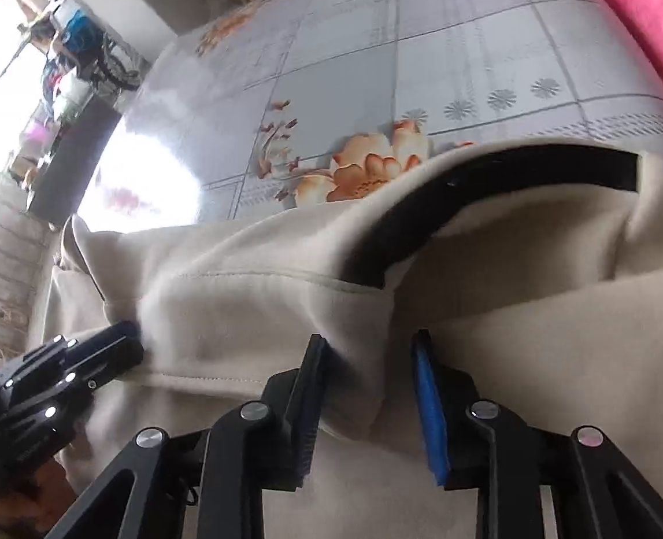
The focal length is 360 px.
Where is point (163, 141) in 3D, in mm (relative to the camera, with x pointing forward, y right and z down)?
(314, -172, -126)

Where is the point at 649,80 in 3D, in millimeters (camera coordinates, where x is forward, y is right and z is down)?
(109, 163, -99)

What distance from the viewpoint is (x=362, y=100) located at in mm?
199

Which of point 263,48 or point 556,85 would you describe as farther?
point 263,48

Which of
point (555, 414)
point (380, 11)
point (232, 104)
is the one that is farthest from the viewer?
point (232, 104)

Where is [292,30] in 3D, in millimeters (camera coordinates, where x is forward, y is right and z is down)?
(281, -42, -224)

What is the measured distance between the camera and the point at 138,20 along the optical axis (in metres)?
1.068

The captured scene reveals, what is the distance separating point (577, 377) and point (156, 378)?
196 millimetres

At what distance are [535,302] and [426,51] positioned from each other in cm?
17.1

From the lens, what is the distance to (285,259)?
0.132 m

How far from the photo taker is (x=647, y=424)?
70mm

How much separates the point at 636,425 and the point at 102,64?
2133 mm

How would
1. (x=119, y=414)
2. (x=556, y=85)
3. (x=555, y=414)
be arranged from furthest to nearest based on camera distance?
(x=119, y=414)
(x=556, y=85)
(x=555, y=414)

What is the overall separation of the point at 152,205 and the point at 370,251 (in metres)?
0.238

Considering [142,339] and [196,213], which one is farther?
[196,213]

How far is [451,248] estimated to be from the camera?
0.122m

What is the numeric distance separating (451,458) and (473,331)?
0.175 feet

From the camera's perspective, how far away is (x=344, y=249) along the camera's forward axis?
110 mm

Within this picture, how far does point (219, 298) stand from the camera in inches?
5.86

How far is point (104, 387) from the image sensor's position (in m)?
0.201

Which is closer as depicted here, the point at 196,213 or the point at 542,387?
the point at 542,387

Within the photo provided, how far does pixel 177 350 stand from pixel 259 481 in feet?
0.386

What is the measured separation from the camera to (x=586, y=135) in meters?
0.116
